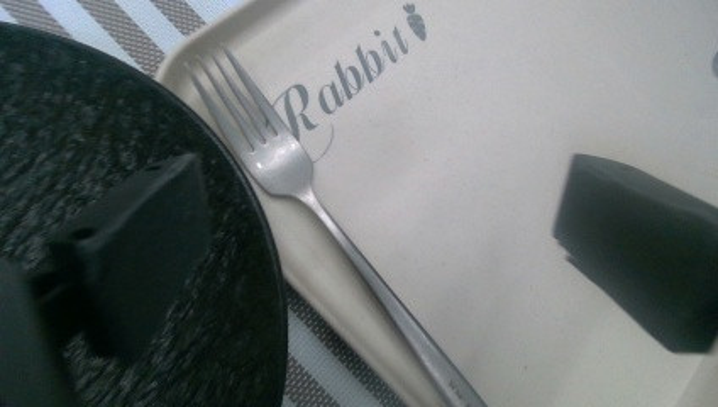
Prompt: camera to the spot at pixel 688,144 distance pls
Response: Roughly 0.195m.

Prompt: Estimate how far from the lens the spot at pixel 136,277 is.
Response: Close to 0.065m.

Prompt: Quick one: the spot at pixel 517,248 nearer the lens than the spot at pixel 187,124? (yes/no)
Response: no

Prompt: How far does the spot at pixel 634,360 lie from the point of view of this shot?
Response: The camera is 0.166m from the spot at pixel 634,360.

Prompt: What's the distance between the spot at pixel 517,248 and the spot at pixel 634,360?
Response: About 0.074m, straight-line.

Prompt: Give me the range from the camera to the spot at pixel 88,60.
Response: Depth: 0.126m.

